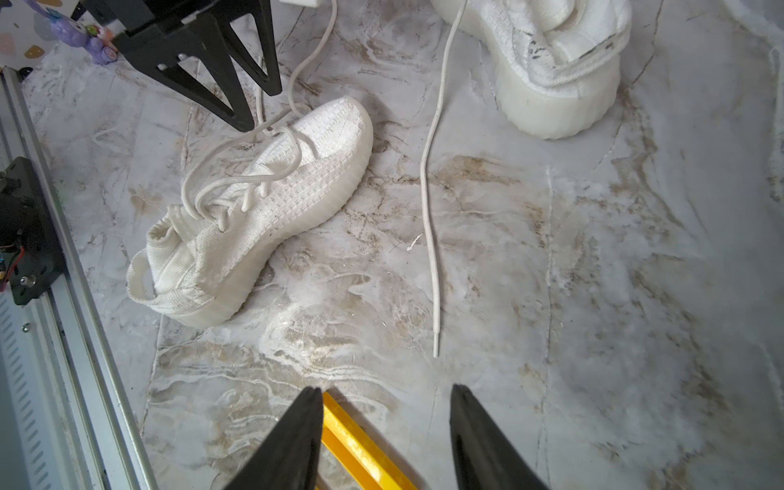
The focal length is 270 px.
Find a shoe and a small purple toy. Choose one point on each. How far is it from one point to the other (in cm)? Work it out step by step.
Shoe: at (213, 240), depth ≈ 20.3 cm
Small purple toy: at (80, 36), depth ≈ 35.2 cm
Gap across the image ≈ 36.2 cm
Depth gap = 35.2 - 20.3 = 14.9 cm
Distance = sqrt(gap across the image^2 + depth gap^2) = sqrt(36.2^2 + 14.9^2) = 39.1 cm
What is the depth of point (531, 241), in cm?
20.8
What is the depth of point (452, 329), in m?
0.210
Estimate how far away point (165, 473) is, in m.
0.245
